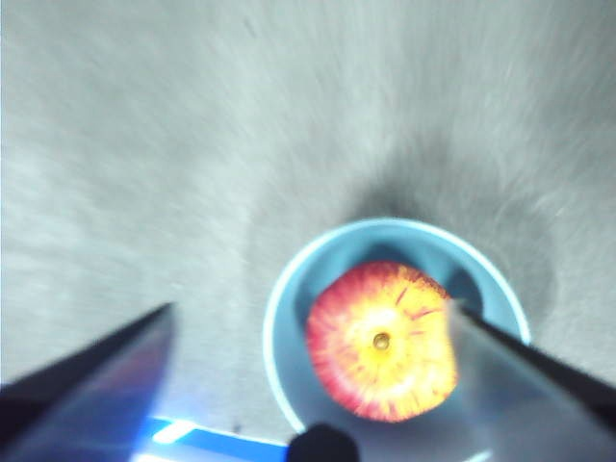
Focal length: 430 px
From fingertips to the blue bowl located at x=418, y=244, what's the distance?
0.107 metres

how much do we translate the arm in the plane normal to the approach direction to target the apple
0.028 metres to the right, 0.041 metres down

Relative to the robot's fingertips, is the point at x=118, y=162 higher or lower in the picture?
higher

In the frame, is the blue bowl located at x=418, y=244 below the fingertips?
no

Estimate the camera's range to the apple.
0.192 metres

